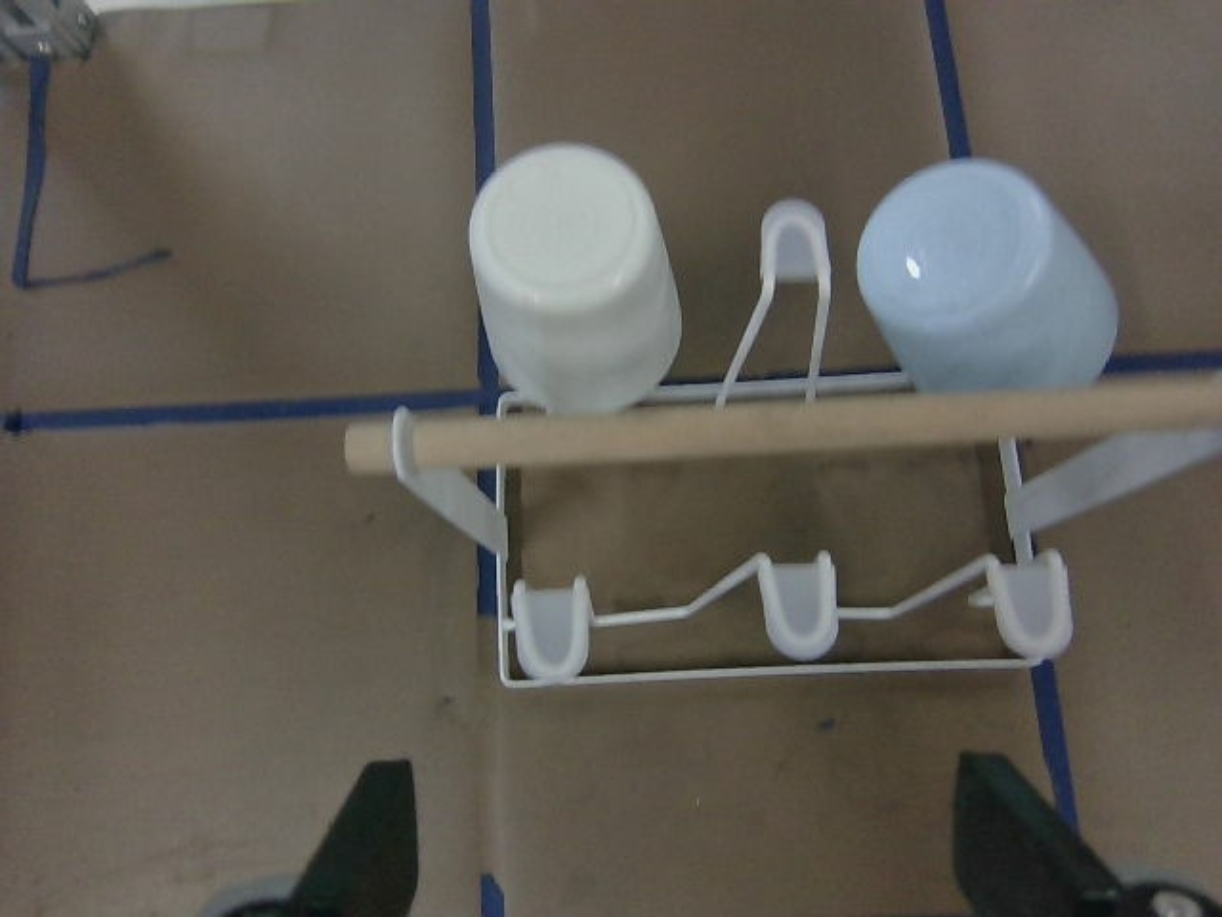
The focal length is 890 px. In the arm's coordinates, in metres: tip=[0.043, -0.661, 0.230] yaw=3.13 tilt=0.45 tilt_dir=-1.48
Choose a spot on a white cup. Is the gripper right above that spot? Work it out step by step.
White cup: pixel (573, 277)
Where the gripper would land: (675, 770)
Error right in the picture ~ -0.026 m
Error up in the picture ~ 0.139 m
Picture right, in the arm's axes = (cos(yaw), sin(yaw)) = (cos(3.13), sin(3.13)) = (-1.000, 0.012)
Picture up, in the arm's axes = (-sin(yaw), cos(yaw)) = (-0.012, -1.000)
Move = error right * picture right + error up * picture up = -0.026 * (-1.000, 0.012) + 0.139 * (-0.012, -1.000) = (0.024, -0.139) m
Goal = tip + move = (0.043, -0.661) + (0.024, -0.139) = (0.067, -0.800) m
Length of the move = sqrt(0.024**2 + (-0.139)**2) = 0.141 m
Lined up (within 0.02 m)? 0.141 >= 0.02, so no
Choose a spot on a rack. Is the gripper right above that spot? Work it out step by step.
Rack: pixel (797, 614)
Where the gripper would land: (675, 770)
Error right in the picture ~ 0.034 m
Error up in the picture ~ 0.039 m
Picture right, in the arm's axes = (cos(yaw), sin(yaw)) = (cos(3.13), sin(3.13)) = (-1.000, 0.012)
Picture up, in the arm's axes = (-sin(yaw), cos(yaw)) = (-0.012, -1.000)
Move = error right * picture right + error up * picture up = 0.034 * (-1.000, 0.012) + 0.039 * (-0.012, -1.000) = (-0.034, -0.039) m
Goal = tip + move = (0.043, -0.661) + (-0.034, -0.039) = (0.009, -0.700) m
Length of the move = sqrt((-0.034)**2 + (-0.039)**2) = 0.052 m
Lined up (within 0.02 m)? 0.052 >= 0.02, so no
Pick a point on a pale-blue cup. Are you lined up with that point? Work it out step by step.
Pale-blue cup: pixel (988, 298)
Where the gripper would land: (675, 770)
Error right in the picture ~ 0.096 m
Error up in the picture ~ 0.130 m
Picture right, in the arm's axes = (cos(yaw), sin(yaw)) = (cos(3.13), sin(3.13)) = (-1.000, 0.012)
Picture up, in the arm's axes = (-sin(yaw), cos(yaw)) = (-0.012, -1.000)
Move = error right * picture right + error up * picture up = 0.096 * (-1.000, 0.012) + 0.130 * (-0.012, -1.000) = (-0.098, -0.129) m
Goal = tip + move = (0.043, -0.661) + (-0.098, -0.129) = (-0.055, -0.790) m
Length of the move = sqrt((-0.098)**2 + (-0.129)**2) = 0.162 m
Lined up (within 0.02 m)? 0.162 >= 0.02, so no
